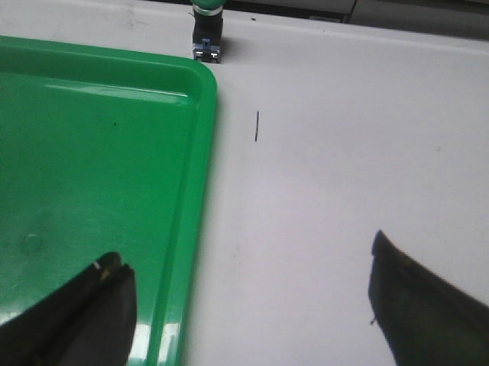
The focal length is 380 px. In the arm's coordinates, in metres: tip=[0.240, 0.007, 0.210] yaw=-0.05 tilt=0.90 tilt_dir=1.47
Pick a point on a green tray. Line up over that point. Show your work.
Green tray: at (105, 129)
Where the gripper would land: (236, 349)
Offset right in the picture: about -0.126 m
Offset up in the picture: about 0.191 m
Picture right, in the arm's axes = (cos(yaw), sin(yaw)) = (cos(-0.05), sin(-0.05)) = (0.999, -0.050)
Picture up, in the arm's axes = (-sin(yaw), cos(yaw)) = (0.050, 0.999)
Move = offset right * picture right + offset up * picture up = -0.126 * (0.999, -0.050) + 0.191 * (0.050, 0.999) = (-0.116, 0.197) m
New position = tip + move = (0.240, 0.007) + (-0.116, 0.197) = (0.124, 0.204) m
Length of the move = sqrt((-0.116)^2 + 0.197^2) = 0.229 m
Lined up before the move (within 0.02 m)? 0.229 >= 0.02, so no
